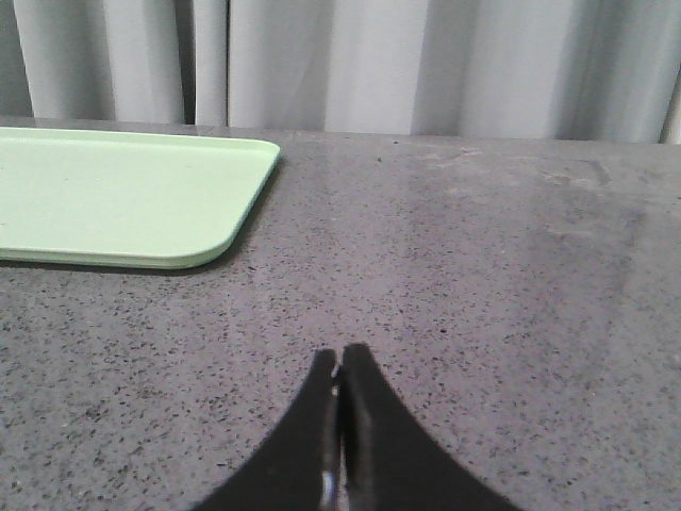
Query: Give me the direct distance from pixel <650, 56> to pixel <595, 165>. Answer in centimeters.
Result: Measured in 3D, the distance from pixel <650, 56> to pixel <595, 165> is 15.7 centimeters.
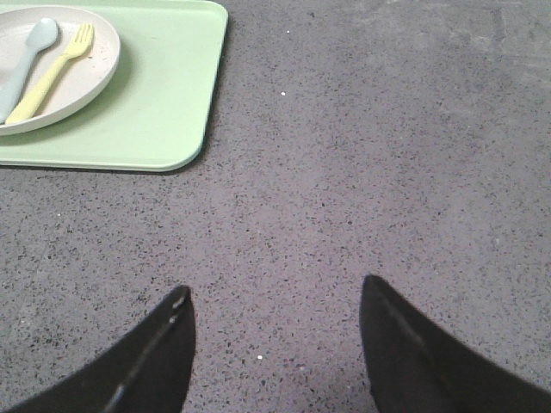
Query: Give me the direct distance from pixel <323, 391> to pixel <411, 114>. Answer in centimeters.
Result: Measured in 3D, the distance from pixel <323, 391> to pixel <411, 114> is 27.0 centimeters.
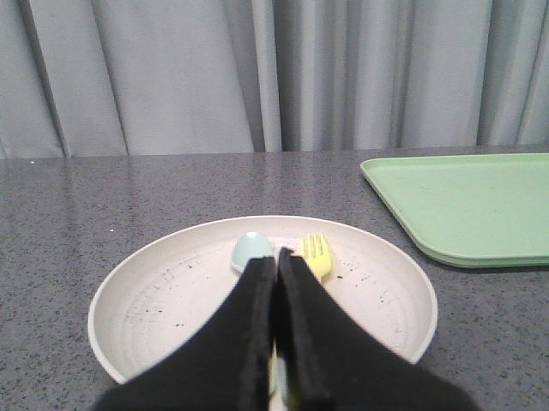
Query: Give me the direct distance from pixel <36, 234> to pixel <99, 316>. Answer in centimeters.
Result: Measured in 3D, the distance from pixel <36, 234> to pixel <99, 316> is 20.3 centimeters.
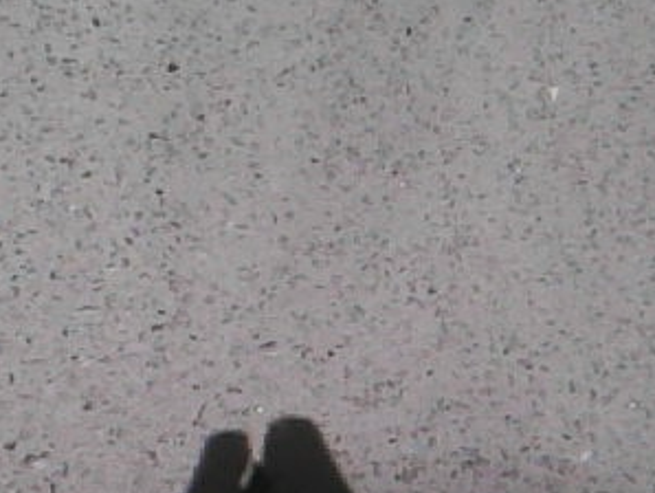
Query: Give me the direct distance from pixel <29, 445> to pixel <139, 485>. Answer in centimeters.
Result: Measured in 3D, the distance from pixel <29, 445> to pixel <139, 485> is 2.7 centimeters.
